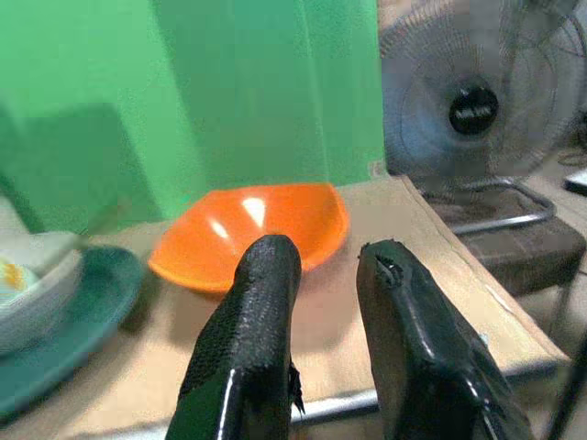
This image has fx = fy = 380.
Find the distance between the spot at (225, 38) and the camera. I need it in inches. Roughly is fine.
Approx. 18 in
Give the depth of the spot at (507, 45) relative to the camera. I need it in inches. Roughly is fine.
Approx. 31 in
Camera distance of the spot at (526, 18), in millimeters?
Approx. 756 mm
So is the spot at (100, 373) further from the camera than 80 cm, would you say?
No
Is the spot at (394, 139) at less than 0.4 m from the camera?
No
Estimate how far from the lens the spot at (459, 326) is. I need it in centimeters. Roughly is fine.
Approx. 7 cm
